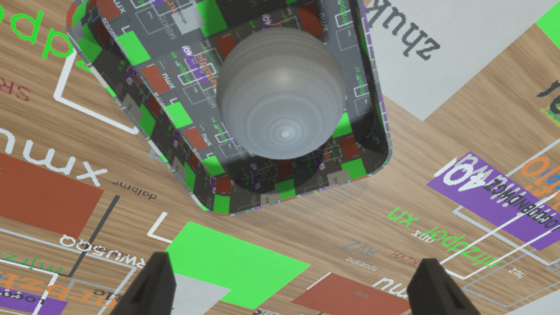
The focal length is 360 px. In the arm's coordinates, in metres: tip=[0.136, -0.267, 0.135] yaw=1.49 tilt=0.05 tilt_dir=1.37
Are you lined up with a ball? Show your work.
Ball: at (281, 93)
Going straight down, the gripper lands at: (280, 123)
Error right in the picture ≈ 0.000 m
Error up in the picture ≈ 0.013 m
Picture right, in the arm's axes = (cos(yaw), sin(yaw)) = (cos(1.49), sin(1.49)) = (0.081, 0.997)
Picture up, in the arm's axes = (-sin(yaw), cos(yaw)) = (-0.997, 0.081)
Move = error right × picture right + error up × picture up = 0.000 × (0.081, 0.997) + 0.013 × (-0.997, 0.081) = (-0.013, 0.001) m
Goal = tip + move = (0.136, -0.267) + (-0.013, 0.001) = (0.123, -0.266) m
Distance to move = √((-0.013)² + 0.001²) = 0.013 m
Lined up (within 0.02 m)? 0.013 < 0.02, so yes
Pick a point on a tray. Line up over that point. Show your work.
Tray: at (178, 83)
Going straight down, the gripper lands at: (280, 123)
Error right in the picture ≈ -0.060 m
Error up in the picture ≈ -0.020 m (measured parallel to the ground, though from here the point appears above the landing spot)
Picture right, in the arm's axes = (cos(yaw), sin(yaw)) = (cos(1.49), sin(1.49)) = (0.081, 0.997)
Picture up, in the arm's axes = (-sin(yaw), cos(yaw)) = (-0.997, 0.081)
Move = error right × picture right + error up × picture up = -0.060 × (0.081, 0.997) + (-0.020) × (-0.997, 0.081) = (0.015, -0.061) m
Goal = tip + move = (0.136, -0.267) + (0.015, -0.061) = (0.151, -0.328) m
Distance to move = √(0.015² + (-0.061)²) = 0.063 m
Lined up before the move (within 0.02 m)? 0.063 ≥ 0.02, so no
